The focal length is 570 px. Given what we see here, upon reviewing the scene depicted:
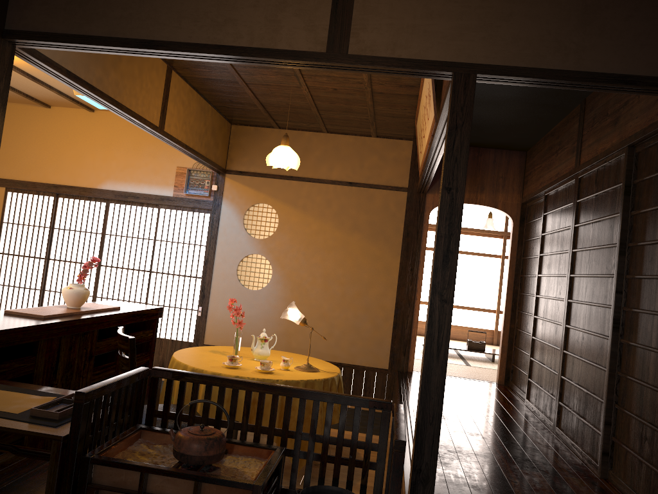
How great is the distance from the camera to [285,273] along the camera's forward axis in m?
6.56

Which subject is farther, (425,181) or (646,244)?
(425,181)

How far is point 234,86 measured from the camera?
17.3ft

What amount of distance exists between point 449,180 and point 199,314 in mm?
4679

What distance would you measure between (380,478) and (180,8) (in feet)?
7.79

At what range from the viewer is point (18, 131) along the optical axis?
23.2 ft

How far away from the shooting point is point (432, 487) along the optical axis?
2478mm

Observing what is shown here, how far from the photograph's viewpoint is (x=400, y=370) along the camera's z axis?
6.33 m

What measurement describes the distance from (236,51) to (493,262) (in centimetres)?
1291

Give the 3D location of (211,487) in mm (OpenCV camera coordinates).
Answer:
(-402, 882, 1953)

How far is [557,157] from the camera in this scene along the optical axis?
200 inches

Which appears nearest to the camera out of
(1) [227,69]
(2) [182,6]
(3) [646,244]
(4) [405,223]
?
(2) [182,6]

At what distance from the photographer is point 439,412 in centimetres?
250

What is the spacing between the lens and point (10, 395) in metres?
2.46

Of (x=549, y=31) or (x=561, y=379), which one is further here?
(x=561, y=379)

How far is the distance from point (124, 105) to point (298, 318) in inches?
101

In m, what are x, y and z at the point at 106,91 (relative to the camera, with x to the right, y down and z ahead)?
(-1.53, -0.96, 3.92)

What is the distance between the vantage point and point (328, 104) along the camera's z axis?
18.0 feet

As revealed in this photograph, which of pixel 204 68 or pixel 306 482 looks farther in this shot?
pixel 204 68

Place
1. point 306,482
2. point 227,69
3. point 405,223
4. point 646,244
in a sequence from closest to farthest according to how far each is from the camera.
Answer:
point 306,482
point 646,244
point 227,69
point 405,223

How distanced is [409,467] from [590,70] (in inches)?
89.3

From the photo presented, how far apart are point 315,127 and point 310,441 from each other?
449cm

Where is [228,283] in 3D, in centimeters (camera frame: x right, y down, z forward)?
(-117, 62, 662)
